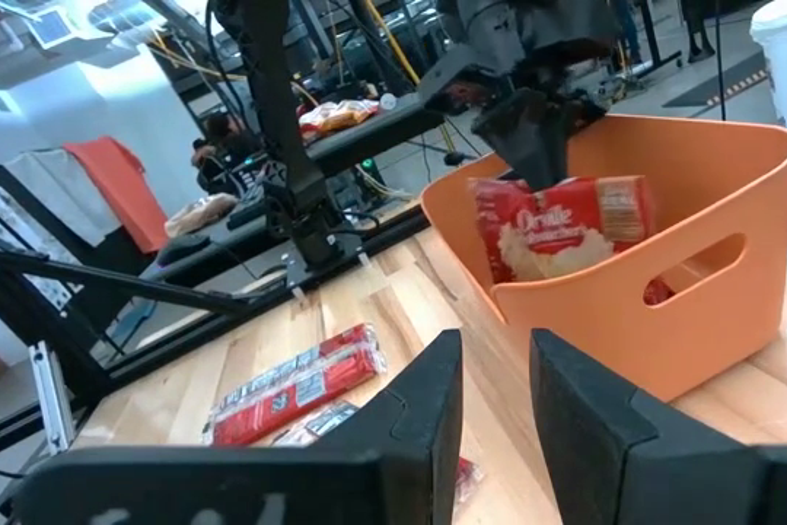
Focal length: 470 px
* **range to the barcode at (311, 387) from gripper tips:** 15 in
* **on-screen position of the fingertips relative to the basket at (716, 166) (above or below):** below
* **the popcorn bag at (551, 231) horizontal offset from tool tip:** right by 2 in
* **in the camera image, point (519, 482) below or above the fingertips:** below
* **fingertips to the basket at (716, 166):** right by 6 in, up by 0 in, forward by 8 in
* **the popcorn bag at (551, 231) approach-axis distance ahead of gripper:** 8 in
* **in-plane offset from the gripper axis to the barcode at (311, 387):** left by 6 in, down by 8 in
